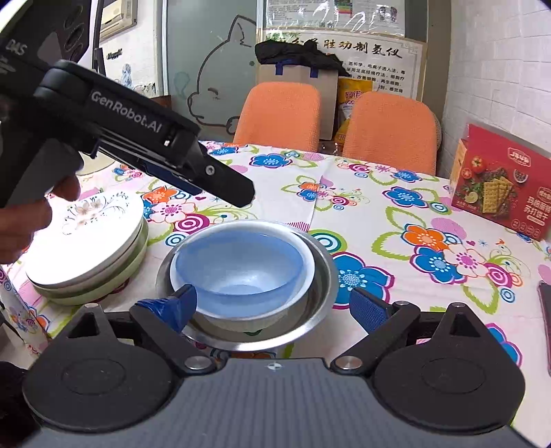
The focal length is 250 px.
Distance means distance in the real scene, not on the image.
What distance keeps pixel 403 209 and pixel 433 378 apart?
0.375 meters

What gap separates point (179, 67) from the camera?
1.511 m

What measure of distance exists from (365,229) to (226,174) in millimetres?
254

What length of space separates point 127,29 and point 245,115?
5.552 ft

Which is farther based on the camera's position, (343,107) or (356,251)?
(343,107)

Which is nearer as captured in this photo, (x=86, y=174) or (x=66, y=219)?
(x=66, y=219)

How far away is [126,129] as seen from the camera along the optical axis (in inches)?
3.31

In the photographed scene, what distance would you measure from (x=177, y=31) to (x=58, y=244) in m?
1.828

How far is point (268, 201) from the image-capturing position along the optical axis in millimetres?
385

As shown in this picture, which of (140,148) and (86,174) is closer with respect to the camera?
(140,148)

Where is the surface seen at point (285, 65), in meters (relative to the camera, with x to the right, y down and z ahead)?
(0.049, -0.796, 1.107)

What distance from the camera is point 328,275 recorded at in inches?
7.47

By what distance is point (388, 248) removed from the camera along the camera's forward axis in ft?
0.966

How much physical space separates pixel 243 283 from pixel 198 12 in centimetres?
186.6

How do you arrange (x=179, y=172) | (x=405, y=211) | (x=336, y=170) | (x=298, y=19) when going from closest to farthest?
(x=179, y=172) < (x=405, y=211) < (x=336, y=170) < (x=298, y=19)

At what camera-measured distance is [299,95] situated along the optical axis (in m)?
0.917

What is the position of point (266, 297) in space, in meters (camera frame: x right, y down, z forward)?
(-0.006, 0.044, 0.154)

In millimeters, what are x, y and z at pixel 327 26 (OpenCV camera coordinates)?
(281, -1079, 1069)

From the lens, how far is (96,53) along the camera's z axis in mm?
565

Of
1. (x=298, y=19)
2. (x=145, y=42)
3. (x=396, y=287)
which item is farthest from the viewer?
(x=145, y=42)

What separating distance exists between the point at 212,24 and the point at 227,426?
1.874m

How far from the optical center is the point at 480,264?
10.24 inches

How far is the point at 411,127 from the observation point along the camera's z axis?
835 mm
